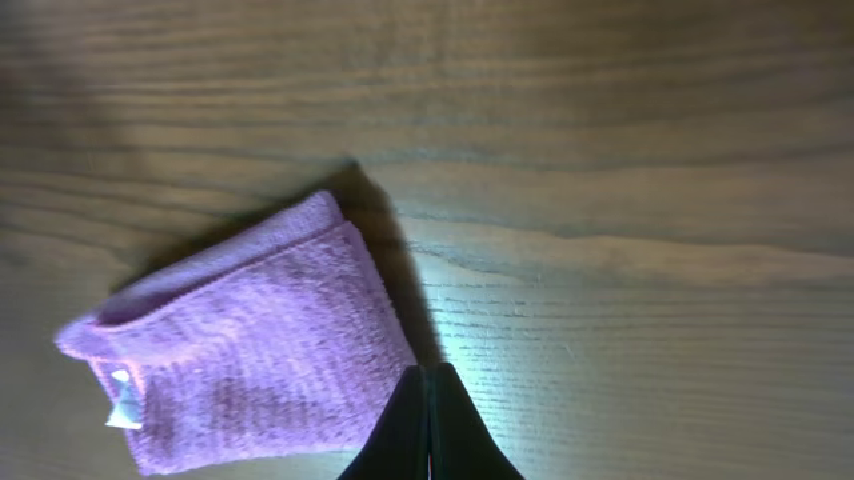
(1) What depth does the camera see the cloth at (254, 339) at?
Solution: 0.183 meters from the camera.
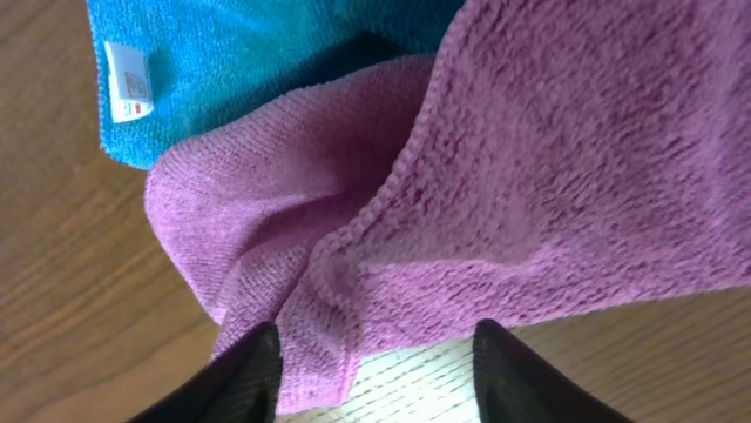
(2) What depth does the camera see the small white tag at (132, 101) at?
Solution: 0.136 meters from the camera.
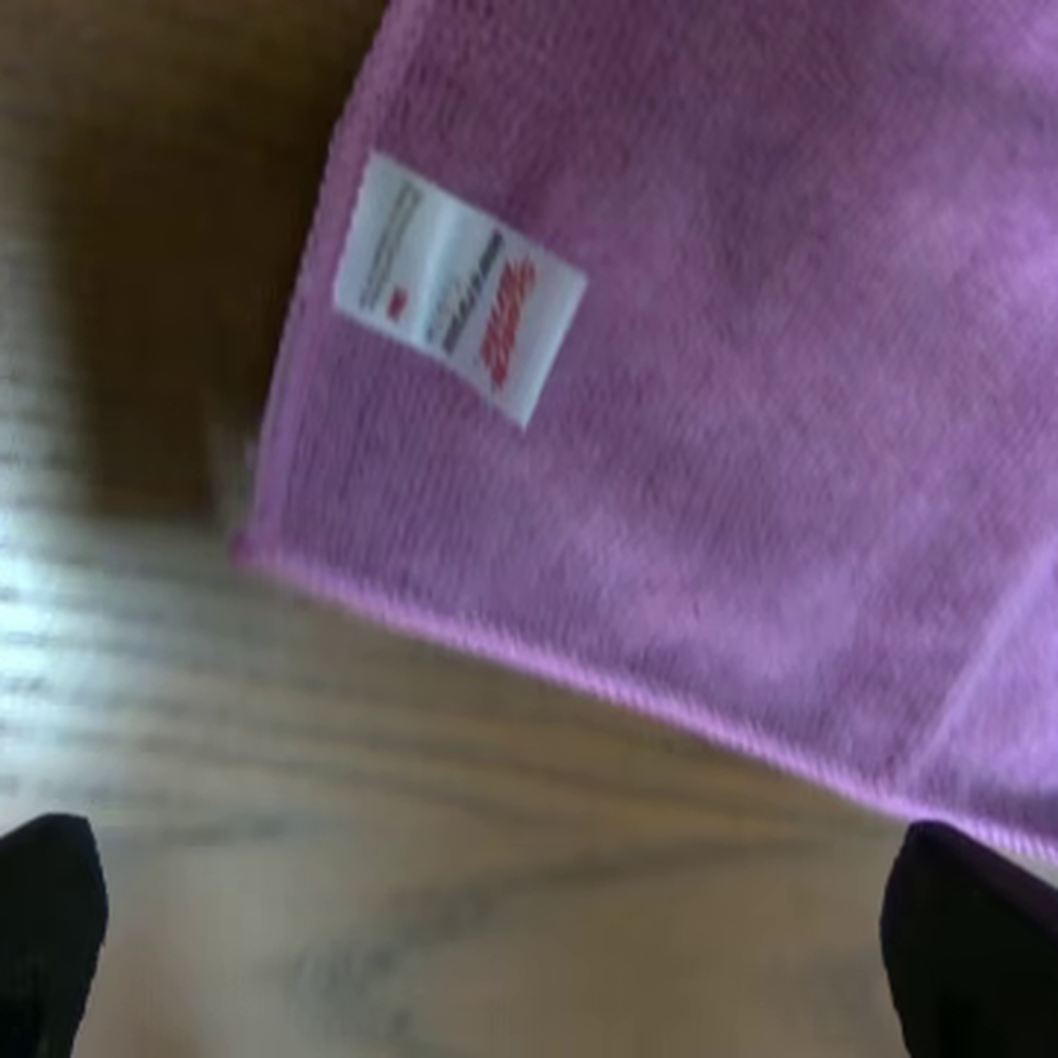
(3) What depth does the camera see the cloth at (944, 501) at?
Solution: 0.169 meters from the camera.
